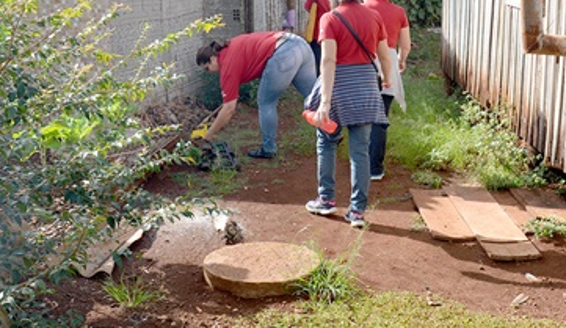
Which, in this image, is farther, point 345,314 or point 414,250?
point 414,250

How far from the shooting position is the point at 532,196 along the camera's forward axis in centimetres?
723

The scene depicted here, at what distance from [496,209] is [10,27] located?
423 cm

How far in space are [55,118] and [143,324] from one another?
4.48ft

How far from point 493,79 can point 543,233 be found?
3155 millimetres

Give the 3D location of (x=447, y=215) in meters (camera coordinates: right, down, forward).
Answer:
(1.28, 0.40, 6.86)

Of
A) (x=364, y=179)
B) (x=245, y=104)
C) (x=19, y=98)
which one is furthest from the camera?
(x=245, y=104)

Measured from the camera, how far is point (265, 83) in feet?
29.1

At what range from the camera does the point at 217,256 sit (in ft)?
19.0

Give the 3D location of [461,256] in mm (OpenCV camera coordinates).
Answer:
(1255, 650, 6198)

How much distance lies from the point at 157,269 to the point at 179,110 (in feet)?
16.9

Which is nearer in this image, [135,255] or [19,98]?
[19,98]

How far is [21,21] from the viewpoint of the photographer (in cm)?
404

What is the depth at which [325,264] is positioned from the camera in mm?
5574

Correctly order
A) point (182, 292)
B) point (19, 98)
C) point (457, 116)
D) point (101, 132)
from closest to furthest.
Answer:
point (19, 98) → point (101, 132) → point (182, 292) → point (457, 116)

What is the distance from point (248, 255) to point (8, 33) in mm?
2397

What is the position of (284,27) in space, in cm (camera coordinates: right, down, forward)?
(3, -192, 1270)

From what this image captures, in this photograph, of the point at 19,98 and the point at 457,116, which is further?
the point at 457,116

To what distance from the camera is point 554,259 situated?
6.06 metres

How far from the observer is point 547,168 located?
7.78m

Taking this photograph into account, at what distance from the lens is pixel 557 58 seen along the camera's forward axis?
6748 mm

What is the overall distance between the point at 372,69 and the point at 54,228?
3203 mm

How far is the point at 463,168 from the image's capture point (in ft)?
26.6
